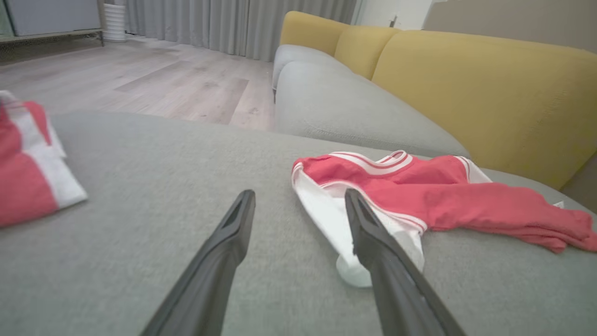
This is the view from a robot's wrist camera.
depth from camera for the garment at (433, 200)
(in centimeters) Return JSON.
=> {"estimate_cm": 25}
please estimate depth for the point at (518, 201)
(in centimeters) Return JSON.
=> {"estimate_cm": 29}
